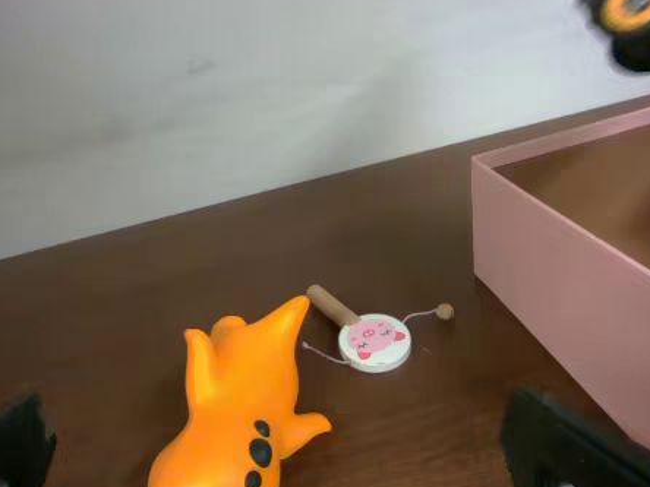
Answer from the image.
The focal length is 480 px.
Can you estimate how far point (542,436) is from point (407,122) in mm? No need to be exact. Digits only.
570
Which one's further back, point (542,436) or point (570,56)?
point (570,56)
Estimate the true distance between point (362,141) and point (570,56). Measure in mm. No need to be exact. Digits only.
274
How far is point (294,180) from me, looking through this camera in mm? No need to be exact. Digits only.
628
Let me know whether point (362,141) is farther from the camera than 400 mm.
Yes
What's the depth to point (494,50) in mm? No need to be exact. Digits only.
595
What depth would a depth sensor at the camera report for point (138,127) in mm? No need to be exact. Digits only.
561
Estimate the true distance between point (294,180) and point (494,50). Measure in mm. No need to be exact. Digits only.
289
